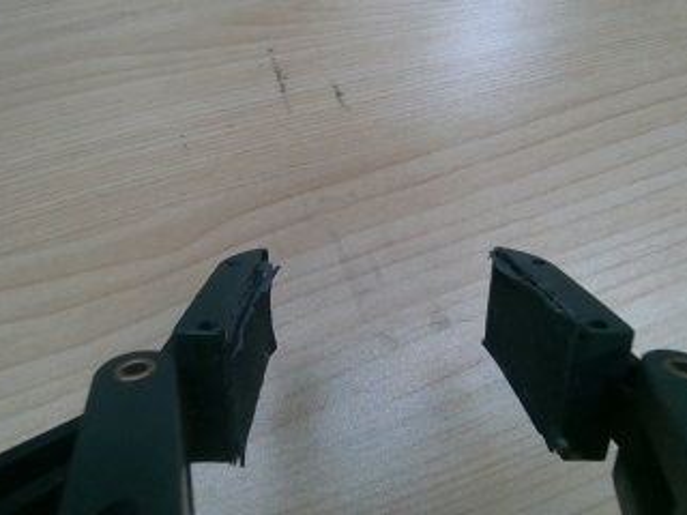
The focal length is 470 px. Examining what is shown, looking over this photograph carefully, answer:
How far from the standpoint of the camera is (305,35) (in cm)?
20.8

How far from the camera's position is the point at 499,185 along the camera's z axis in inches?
6.45

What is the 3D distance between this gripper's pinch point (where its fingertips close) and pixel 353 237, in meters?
0.045

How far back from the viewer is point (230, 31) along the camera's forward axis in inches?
8.34

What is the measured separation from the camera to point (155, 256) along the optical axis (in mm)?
155

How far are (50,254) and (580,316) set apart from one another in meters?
0.162

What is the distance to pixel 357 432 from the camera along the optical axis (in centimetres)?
12.5

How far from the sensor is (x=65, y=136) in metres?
0.184

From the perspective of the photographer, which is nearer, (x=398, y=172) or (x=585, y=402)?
(x=585, y=402)

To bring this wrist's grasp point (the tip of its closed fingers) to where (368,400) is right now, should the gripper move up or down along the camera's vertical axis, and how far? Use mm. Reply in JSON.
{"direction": "down", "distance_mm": 38}

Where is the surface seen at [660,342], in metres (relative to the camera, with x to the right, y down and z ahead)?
(0.090, 0.024, 0.134)

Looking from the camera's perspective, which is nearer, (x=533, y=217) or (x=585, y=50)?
(x=533, y=217)

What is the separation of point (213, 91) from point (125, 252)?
7.9 centimetres

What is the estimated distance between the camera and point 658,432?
61 millimetres

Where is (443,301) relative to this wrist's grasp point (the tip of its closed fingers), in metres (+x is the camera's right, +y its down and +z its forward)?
(0.023, 0.011, 0.031)

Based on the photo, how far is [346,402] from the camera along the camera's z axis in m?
0.129

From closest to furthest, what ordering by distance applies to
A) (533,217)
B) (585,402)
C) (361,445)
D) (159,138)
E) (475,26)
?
(585,402)
(361,445)
(533,217)
(159,138)
(475,26)

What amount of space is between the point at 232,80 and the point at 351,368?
13.3 centimetres

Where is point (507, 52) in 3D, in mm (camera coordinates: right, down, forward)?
(69, -87, 197)

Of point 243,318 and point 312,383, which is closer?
point 243,318

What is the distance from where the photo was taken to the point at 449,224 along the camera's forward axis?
157 mm

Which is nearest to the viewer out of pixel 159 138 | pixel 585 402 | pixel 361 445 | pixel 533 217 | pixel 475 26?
pixel 585 402

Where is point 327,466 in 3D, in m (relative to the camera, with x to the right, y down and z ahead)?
(-0.004, 0.055, 0.121)

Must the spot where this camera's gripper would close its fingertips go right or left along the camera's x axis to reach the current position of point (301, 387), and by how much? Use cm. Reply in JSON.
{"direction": "left", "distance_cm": 1.9}

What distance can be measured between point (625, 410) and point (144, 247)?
0.143 m

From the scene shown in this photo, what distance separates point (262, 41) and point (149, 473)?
0.198 meters

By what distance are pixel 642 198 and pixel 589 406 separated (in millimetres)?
113
